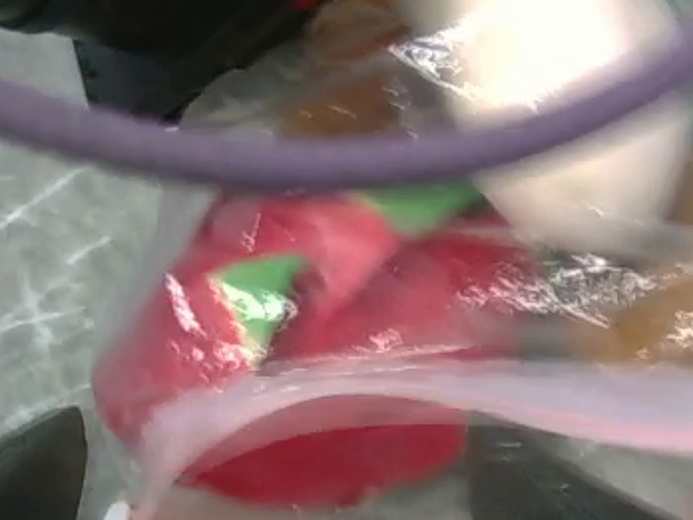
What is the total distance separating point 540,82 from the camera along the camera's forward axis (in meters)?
0.164

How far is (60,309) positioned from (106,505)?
0.315ft

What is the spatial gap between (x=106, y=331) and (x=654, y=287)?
0.769 feet

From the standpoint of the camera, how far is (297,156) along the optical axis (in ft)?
0.312

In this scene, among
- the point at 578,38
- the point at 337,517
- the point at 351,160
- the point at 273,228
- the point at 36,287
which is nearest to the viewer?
the point at 351,160

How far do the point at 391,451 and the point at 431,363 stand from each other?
0.137ft

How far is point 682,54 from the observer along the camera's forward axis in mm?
104

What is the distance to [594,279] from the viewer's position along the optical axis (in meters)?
0.173

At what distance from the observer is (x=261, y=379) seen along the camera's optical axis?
17.5cm

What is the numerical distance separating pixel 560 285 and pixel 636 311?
0.017 meters

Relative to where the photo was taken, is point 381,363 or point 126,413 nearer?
point 381,363

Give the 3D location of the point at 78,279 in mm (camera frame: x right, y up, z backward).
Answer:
(-122, -9, -350)

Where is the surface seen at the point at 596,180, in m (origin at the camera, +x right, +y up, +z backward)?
(0.052, 0.016, -0.169)

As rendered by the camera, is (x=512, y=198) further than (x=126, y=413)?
No

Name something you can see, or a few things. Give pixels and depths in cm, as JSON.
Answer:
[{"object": "parted zip strip", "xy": [504, 397], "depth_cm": 16.0}]

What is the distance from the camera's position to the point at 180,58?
210 millimetres

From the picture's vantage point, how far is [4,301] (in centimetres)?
37.1

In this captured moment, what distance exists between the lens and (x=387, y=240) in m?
0.180
